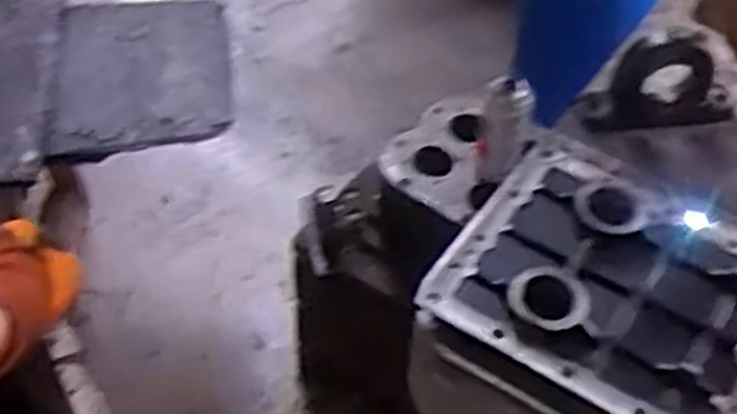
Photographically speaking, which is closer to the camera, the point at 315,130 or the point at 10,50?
the point at 10,50

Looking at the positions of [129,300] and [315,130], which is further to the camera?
[315,130]

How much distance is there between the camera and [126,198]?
1683 millimetres

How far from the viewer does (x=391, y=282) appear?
4.406 feet

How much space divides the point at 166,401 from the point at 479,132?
60.7 cm

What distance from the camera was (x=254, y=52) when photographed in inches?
78.03

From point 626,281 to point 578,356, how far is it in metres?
0.088

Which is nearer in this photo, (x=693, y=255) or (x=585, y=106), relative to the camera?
(x=693, y=255)

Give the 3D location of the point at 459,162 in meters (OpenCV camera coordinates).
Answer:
(0.119, -0.058, 1.260)

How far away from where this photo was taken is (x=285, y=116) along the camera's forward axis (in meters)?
1.851

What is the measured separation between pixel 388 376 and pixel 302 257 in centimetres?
25.2

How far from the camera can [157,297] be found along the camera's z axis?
5.342 feet

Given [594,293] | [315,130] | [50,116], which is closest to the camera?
[594,293]

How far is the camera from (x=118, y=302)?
1.610 metres

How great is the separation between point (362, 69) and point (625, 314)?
1310 mm

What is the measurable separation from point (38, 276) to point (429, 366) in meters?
0.291

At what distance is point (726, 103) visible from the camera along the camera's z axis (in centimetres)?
89.6

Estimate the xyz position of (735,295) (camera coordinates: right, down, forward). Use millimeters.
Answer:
(278, 68, 724)

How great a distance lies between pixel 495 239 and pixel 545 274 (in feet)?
0.203

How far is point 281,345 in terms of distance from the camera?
5.110 ft

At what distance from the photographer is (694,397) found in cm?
67.4

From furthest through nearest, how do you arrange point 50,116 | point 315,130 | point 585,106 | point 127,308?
1. point 315,130
2. point 127,308
3. point 50,116
4. point 585,106

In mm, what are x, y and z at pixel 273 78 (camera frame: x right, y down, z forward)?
(-187, -254, 1926)
